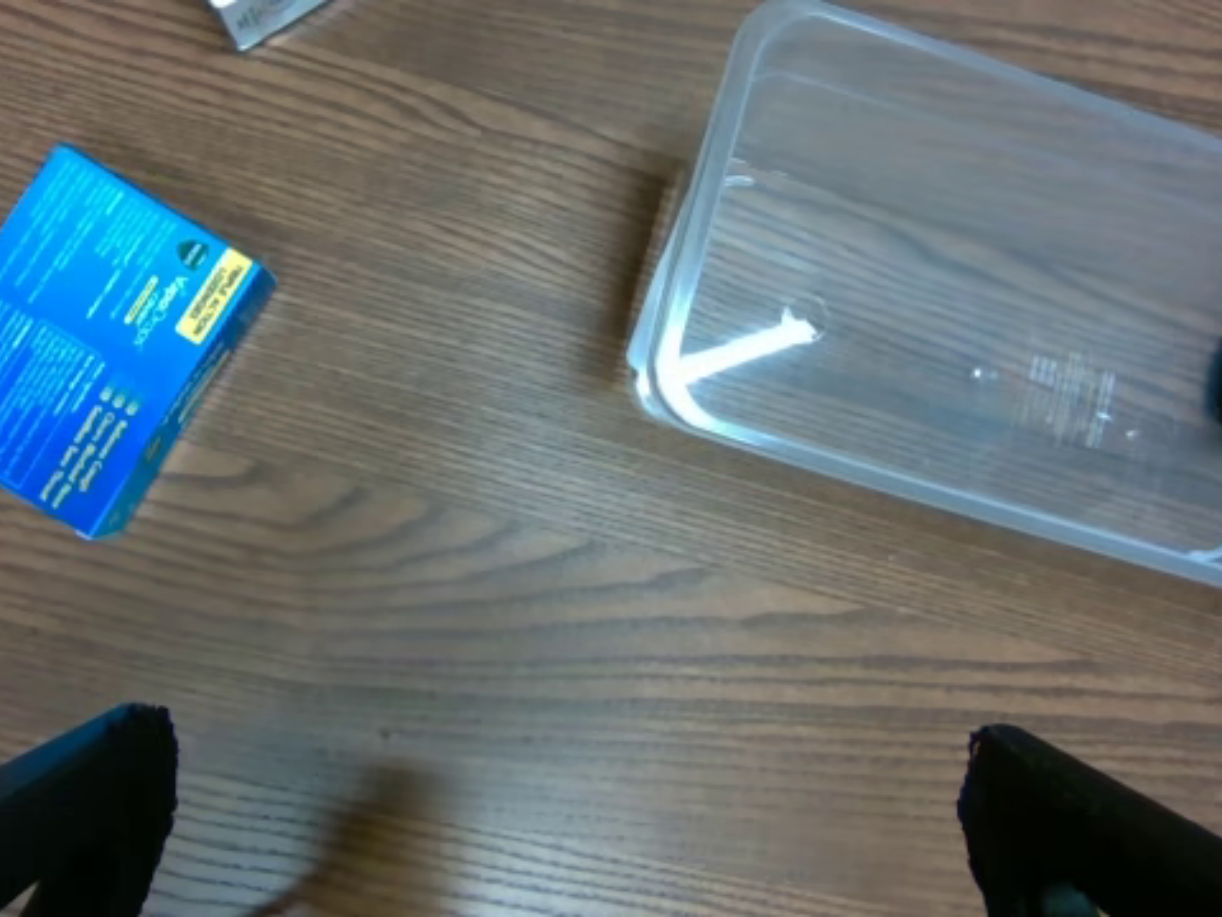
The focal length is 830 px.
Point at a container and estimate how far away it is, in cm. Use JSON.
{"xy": [973, 255], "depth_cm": 35.1}
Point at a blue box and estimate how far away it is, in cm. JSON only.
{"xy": [100, 314], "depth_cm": 28.1}
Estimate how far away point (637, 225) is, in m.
0.333
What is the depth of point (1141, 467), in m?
0.361
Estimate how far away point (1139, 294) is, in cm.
36.1
